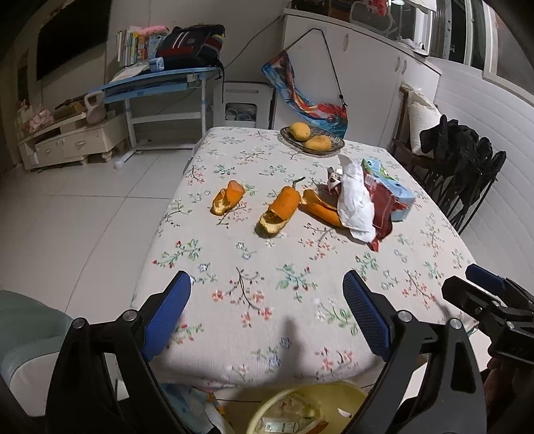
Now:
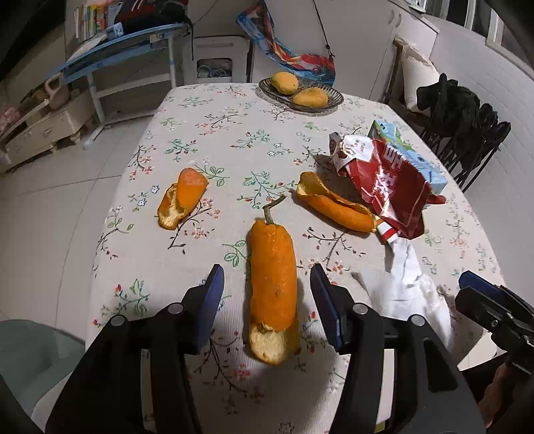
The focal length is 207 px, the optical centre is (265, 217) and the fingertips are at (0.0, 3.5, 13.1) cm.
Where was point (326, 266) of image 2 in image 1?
[318, 244]
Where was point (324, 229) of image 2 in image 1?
[319, 225]
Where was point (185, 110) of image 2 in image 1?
[225, 145]
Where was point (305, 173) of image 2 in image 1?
[307, 190]
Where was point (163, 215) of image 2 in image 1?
[215, 205]
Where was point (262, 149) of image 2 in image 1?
[281, 177]
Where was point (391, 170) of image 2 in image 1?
[370, 191]
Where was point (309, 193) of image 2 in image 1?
[309, 202]
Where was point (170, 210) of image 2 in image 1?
[219, 204]
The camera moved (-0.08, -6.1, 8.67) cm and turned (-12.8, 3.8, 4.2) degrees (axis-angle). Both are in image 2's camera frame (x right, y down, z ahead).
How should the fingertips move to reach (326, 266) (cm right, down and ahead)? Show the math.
In image 1: (318, 244)
Lens distortion: small
With the camera's turn undone = (318, 244) rotated by (12.8, -3.8, -4.2) degrees = (304, 194)
Shift in y = 194 − 266 = -72 px
Pixels from centre = 194 − 217 = -23 px
Depth = (focal length × move down − pixels from centre × move ahead) / shift = (207 × (-6.1) − (-23) × 8.67) / (-72) = (-1262.7 − (-199.41)) / (-72) = -1063.29 / (-72) = 14.8 cm
Right of the camera ≈ 4.6 cm
Down from the camera ≈ 3.7 cm
From the fingertips = (right, down, depth) − fingertips = (4.6, 3.7, 14.8) − (0.0, 3.5, 13.1) = (4.6, 0.2, 1.7) cm
If I closed now, would that point be between the fingertips? maybe
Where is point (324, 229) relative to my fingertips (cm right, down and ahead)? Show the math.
In image 1: (319, 225)
Lens distortion: small
With the camera's turn undone = (319, 225) rotated by (12.8, -3.8, -4.2) degrees = (304, 175)
Shift in y = 175 − 229 = -54 px
Pixels from centre = 175 − 217 = -42 px
Depth = (focal length × move down − pixels from centre × move ahead) / shift = (207 × (-6.1) − (-42) × 8.67) / (-54) = (-1262.7 − (-364.14)) / (-54) = -898.56 / (-54) = 16.6 cm
Right of the camera ≈ 4.9 cm
Down from the camera ≈ 1.0 cm
From the fingertips = (right, down, depth) − fingertips = (4.9, 1.0, 16.6) − (0.0, 3.5, 13.1) = (4.9, -2.5, 3.5) cm
If I closed now, would that point be between the fingertips? no
